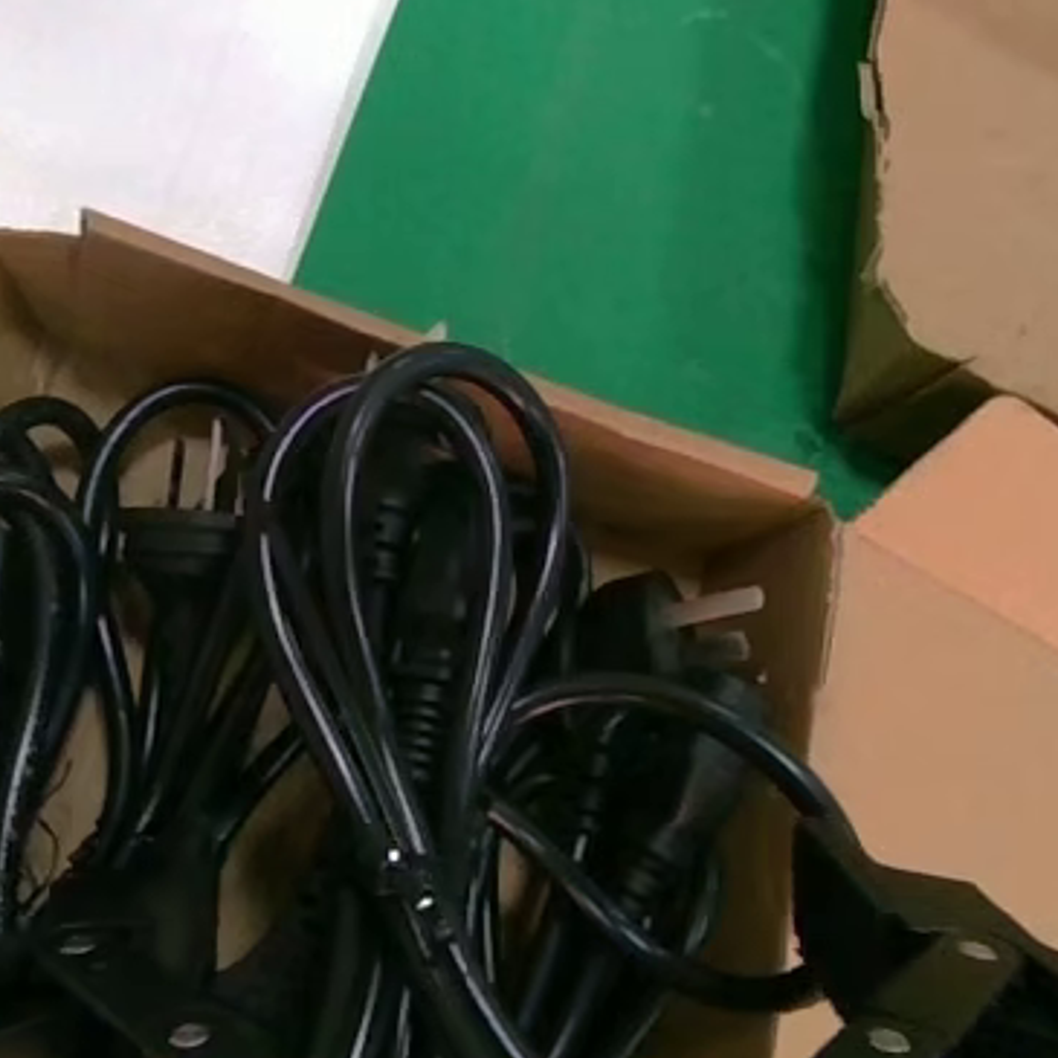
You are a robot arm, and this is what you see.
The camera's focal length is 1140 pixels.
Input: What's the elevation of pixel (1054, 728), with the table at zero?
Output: 32 mm
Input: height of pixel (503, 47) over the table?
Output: 0 mm
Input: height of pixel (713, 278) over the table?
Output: 0 mm
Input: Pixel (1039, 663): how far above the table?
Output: 34 mm
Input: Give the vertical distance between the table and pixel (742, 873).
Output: 41 mm
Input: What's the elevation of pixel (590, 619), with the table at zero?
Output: 31 mm
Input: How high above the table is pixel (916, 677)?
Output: 44 mm
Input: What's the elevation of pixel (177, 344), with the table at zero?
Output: 28 mm
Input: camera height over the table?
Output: 272 mm
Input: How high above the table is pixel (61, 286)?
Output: 36 mm
